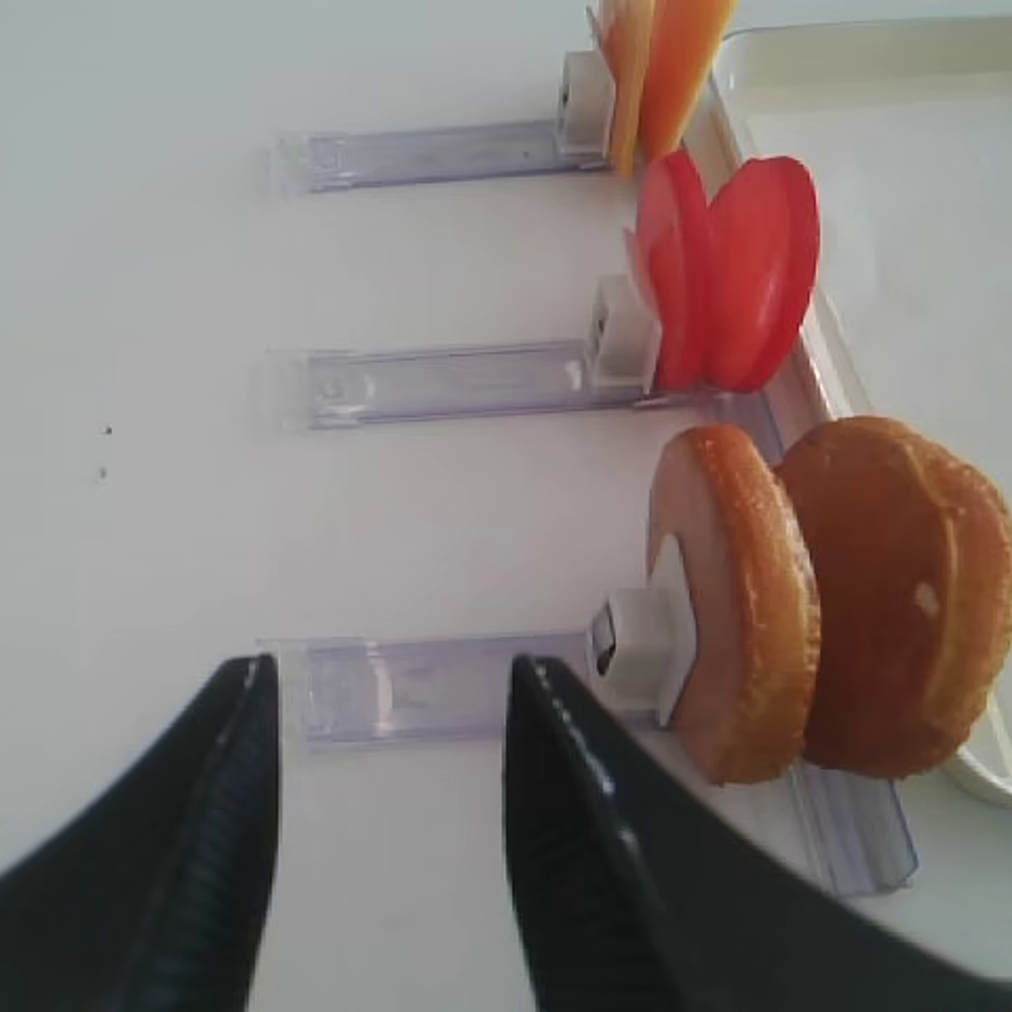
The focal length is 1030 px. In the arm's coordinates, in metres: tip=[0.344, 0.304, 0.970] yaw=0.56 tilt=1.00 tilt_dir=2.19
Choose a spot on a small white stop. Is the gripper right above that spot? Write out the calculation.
Small white stop: pixel (644, 646)
Where the gripper would land: (457, 991)
Offset right in the picture ≈ 0.059 m
Offset up in the picture ≈ 0.079 m
Picture right, in the arm's axes = (cos(yaw), sin(yaw)) = (cos(0.56), sin(0.56)) = (0.847, 0.531)
Picture up, in the arm's axes = (-sin(yaw), cos(yaw)) = (-0.531, 0.847)
Move = offset right × picture right + offset up × picture up = 0.059 × (0.847, 0.531) + 0.079 × (-0.531, 0.847) = (0.008, 0.098) m
New position = tip + move = (0.344, 0.304) + (0.008, 0.098) = (0.352, 0.402) m
Distance to move = √(0.008² + 0.098²) = 0.098 m
Lined up (within 0.02 m)? 0.098 ≥ 0.02, so no
